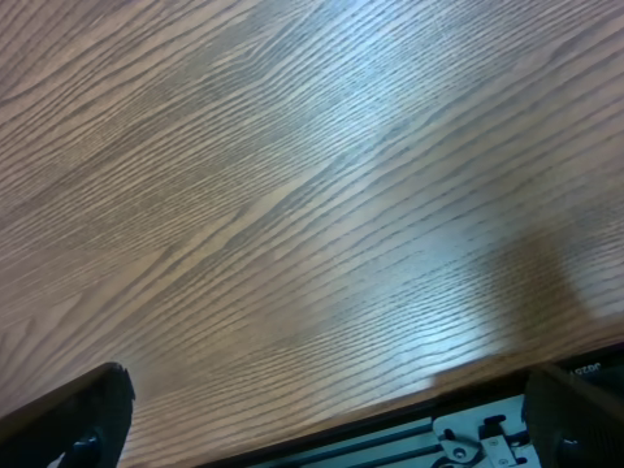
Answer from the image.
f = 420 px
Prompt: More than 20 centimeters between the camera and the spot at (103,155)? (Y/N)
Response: Y

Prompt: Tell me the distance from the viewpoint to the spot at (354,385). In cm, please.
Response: 34.6 centimeters

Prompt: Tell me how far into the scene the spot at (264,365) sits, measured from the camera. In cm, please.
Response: 36.1 centimeters

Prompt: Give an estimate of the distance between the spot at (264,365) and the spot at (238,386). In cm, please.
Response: 3.6 centimeters

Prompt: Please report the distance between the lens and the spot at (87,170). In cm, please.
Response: 34.2 centimeters

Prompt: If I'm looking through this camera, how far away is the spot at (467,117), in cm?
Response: 26.3 centimeters

